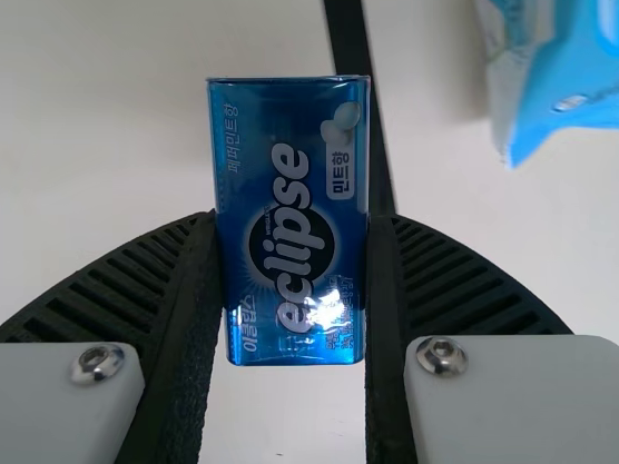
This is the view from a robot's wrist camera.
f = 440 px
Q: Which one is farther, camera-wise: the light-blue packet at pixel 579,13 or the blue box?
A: The light-blue packet.
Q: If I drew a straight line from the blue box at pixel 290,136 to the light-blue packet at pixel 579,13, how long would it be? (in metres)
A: ~0.108 metres.
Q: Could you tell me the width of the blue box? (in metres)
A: ~0.037 metres.
